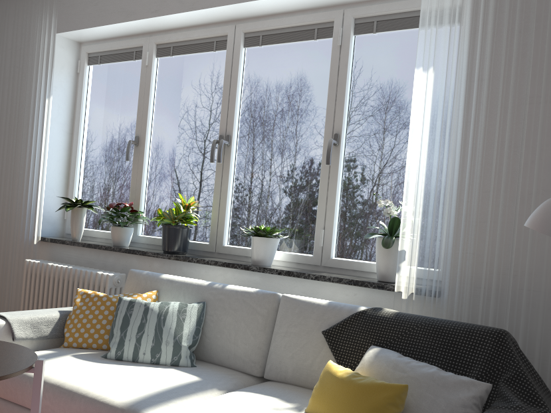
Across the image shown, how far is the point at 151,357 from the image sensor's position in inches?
107

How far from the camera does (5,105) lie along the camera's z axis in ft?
15.0

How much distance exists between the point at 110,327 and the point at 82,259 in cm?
125

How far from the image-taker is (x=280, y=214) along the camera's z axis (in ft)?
11.6

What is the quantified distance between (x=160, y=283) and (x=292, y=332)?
0.89 meters

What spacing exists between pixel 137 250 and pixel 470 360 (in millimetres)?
2233

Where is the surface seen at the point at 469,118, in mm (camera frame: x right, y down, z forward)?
(855, -387, 2624)

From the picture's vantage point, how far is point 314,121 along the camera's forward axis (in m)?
3.45

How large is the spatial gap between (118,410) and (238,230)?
65.0 inches

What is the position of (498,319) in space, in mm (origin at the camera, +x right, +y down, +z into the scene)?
(946, 478, 2491)

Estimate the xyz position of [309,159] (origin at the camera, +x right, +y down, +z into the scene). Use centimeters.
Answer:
(20, -28, 345)

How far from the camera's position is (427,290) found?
2.67 metres

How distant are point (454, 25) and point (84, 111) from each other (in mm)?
2940

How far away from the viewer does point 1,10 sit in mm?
4652

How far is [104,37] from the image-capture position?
4399 millimetres

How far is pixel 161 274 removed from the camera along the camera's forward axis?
3267 mm

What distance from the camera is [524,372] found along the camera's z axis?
2.15 metres

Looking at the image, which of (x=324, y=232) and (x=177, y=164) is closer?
(x=324, y=232)

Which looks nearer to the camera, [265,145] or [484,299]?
[484,299]

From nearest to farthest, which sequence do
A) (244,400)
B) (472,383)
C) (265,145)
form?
1. (472,383)
2. (244,400)
3. (265,145)

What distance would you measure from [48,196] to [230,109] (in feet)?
5.48

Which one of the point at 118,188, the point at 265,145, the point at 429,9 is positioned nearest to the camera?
the point at 429,9

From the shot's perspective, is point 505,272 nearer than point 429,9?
Yes
